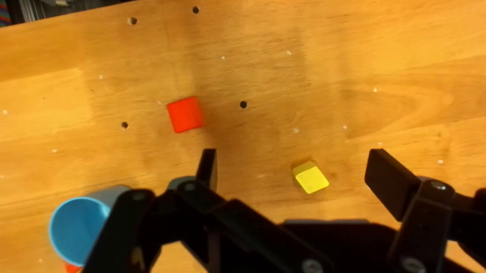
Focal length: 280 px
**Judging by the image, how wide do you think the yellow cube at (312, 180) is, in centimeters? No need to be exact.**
I'd put it at 3 cm.

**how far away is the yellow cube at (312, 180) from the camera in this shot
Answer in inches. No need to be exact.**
About 14 in.

